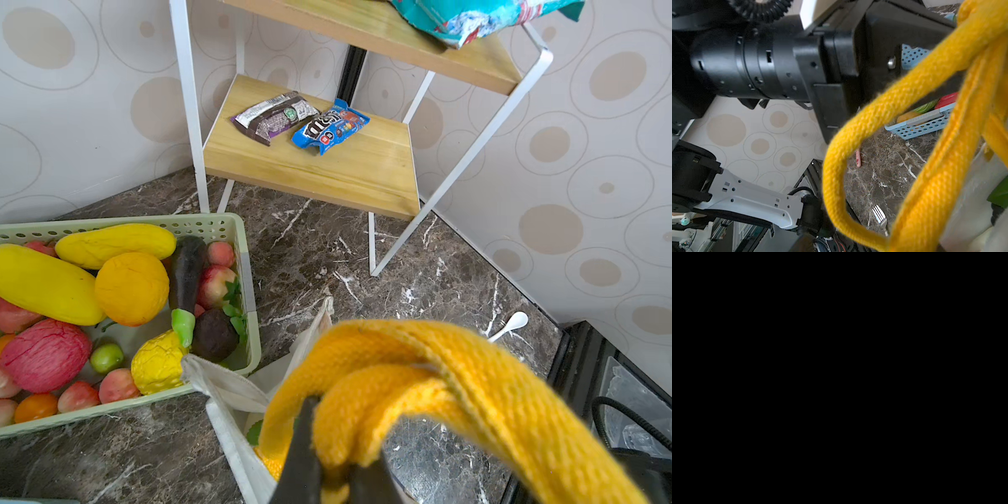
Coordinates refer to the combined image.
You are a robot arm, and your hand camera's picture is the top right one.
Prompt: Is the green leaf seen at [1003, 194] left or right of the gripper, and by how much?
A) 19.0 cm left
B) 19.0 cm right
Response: B

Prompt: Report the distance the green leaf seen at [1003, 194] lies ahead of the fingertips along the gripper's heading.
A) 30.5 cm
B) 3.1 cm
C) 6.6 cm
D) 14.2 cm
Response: D

